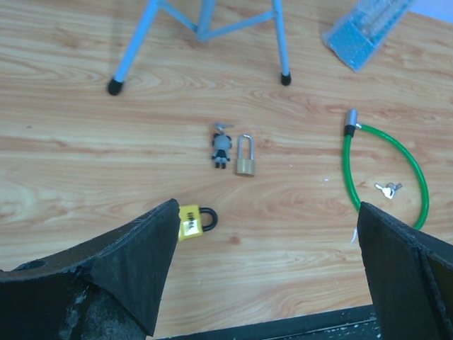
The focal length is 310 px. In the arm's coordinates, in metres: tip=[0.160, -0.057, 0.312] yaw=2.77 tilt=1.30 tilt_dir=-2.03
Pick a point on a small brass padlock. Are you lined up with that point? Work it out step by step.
Small brass padlock: at (245, 164)
Going straight down, the gripper lands at: (193, 267)
Error right in the image: about 0.063 m
Error up in the image: about 0.158 m
Image right, in the arm's axes = (cos(yaw), sin(yaw)) = (cos(2.77), sin(2.77)) = (-0.932, 0.363)
Image up, in the arm's axes = (-sin(yaw), cos(yaw)) = (-0.363, -0.932)
Move = error right * image right + error up * image up = 0.063 * (-0.932, 0.363) + 0.158 * (-0.363, -0.932) = (-0.116, -0.124) m
Goal = tip + move = (0.160, -0.057) + (-0.116, -0.124) = (0.044, -0.181) m
Length of the move = sqrt((-0.116)^2 + (-0.124)^2) = 0.170 m
Lined up (within 0.02 m)? 0.170 >= 0.02, so no
